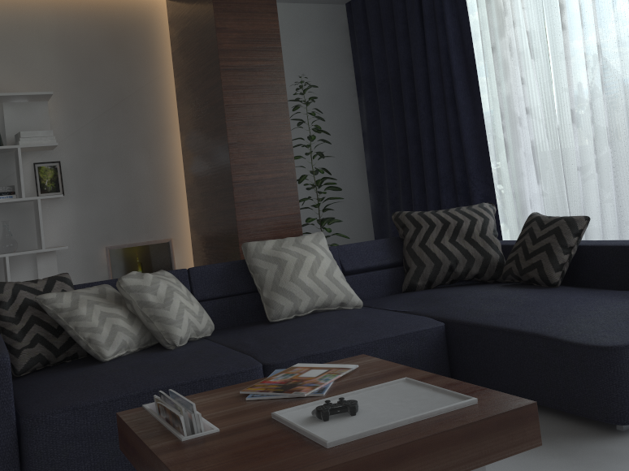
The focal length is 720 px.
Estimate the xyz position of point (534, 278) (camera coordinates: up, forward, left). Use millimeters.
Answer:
(-203, 3460, -1055)

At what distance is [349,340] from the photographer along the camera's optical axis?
9.46 ft

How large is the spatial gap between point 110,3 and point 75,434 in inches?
155

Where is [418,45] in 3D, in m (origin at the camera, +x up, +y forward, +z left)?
(1.44, 5.29, -0.79)

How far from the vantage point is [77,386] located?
101 inches

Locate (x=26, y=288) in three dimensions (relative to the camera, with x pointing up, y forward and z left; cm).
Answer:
(-22, 302, 119)

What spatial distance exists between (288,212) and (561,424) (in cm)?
260

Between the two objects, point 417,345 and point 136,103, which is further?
point 136,103

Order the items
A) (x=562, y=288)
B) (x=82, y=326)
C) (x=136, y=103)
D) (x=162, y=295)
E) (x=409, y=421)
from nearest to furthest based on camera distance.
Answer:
(x=409, y=421) < (x=82, y=326) < (x=162, y=295) < (x=562, y=288) < (x=136, y=103)

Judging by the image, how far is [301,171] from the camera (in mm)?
5983

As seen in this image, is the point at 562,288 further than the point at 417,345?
Yes

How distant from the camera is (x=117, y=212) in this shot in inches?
214

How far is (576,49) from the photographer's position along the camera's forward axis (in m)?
4.09

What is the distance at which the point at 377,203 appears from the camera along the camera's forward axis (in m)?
6.16

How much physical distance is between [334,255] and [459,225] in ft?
2.31

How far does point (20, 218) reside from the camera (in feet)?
16.9

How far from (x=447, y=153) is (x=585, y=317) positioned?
269cm

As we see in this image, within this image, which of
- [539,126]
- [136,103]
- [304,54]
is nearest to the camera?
[539,126]

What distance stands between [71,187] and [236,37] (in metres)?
1.71

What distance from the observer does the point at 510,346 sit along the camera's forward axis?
2741mm

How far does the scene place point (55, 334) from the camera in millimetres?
3016

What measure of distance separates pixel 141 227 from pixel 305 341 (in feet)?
9.68

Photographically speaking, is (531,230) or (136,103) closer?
(531,230)
